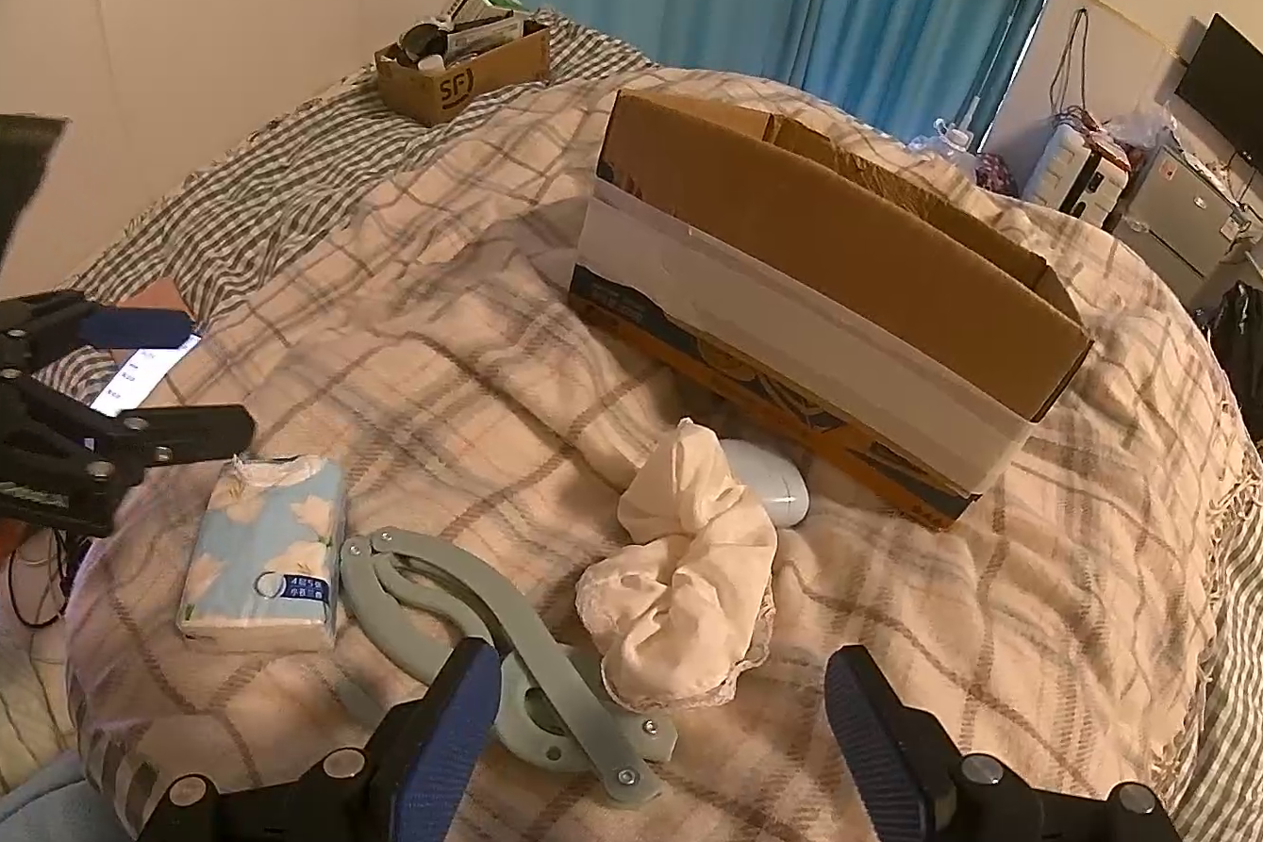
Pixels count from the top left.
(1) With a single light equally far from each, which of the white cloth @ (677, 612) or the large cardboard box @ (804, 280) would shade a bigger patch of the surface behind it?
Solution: The large cardboard box.
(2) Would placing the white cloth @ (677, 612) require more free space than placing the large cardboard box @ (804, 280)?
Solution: No.
